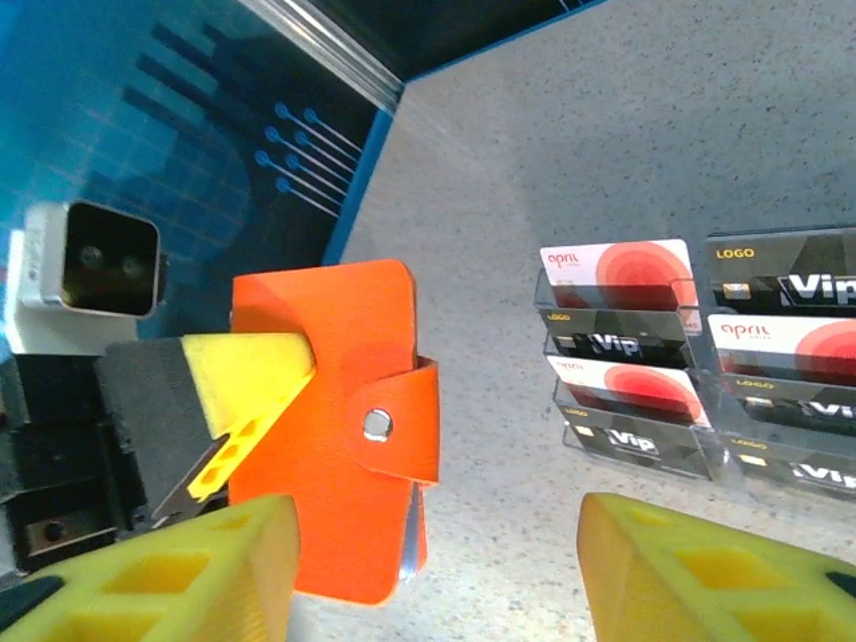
**Question:** With the camera looking straight north, which compass direction, west or east, leads from the glossy black VIP card at column 797, row 270 toward the wallet?
**Answer:** West.

**Question:** Which would be the incorrect pick if the instruction was 'take the one on the left in this view', the glossy black VIP card at column 797, row 270 or the wallet?
**Answer:** The glossy black VIP card.

